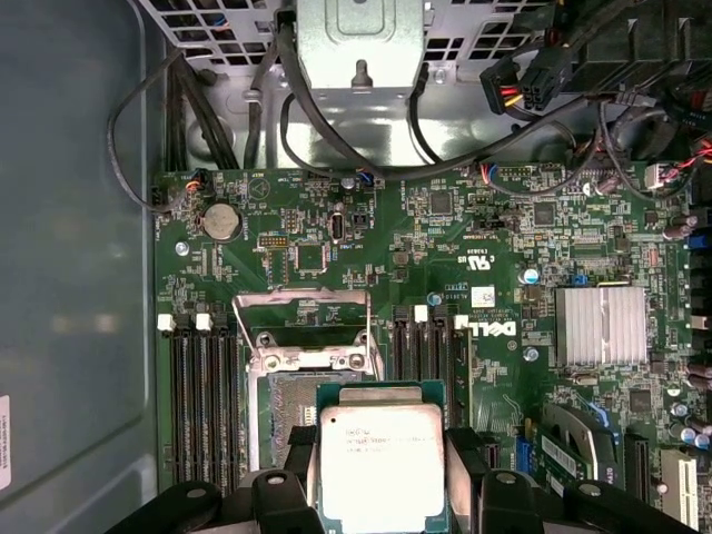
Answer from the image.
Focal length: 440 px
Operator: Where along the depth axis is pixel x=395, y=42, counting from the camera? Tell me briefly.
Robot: 0.167 meters from the camera.
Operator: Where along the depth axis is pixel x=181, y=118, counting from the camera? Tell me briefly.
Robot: 0.264 meters from the camera.
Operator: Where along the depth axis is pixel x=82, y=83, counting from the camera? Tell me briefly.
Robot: 0.190 meters from the camera.
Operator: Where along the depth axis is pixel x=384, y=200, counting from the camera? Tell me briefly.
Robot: 0.248 meters from the camera.
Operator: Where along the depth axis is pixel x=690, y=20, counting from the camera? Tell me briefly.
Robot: 0.175 meters from the camera.
